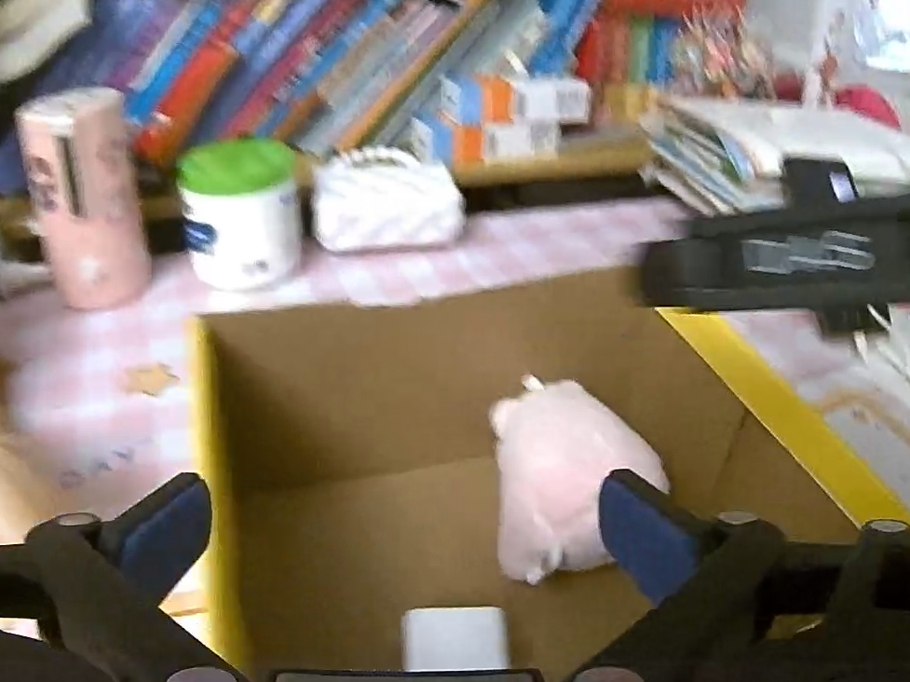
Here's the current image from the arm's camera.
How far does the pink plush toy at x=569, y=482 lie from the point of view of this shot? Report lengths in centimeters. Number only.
29.3
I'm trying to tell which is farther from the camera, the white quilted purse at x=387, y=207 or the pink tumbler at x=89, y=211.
white quilted purse
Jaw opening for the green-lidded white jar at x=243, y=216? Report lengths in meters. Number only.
0.094
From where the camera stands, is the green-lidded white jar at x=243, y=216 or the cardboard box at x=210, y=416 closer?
cardboard box
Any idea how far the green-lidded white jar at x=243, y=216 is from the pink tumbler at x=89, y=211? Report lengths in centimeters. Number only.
12.0
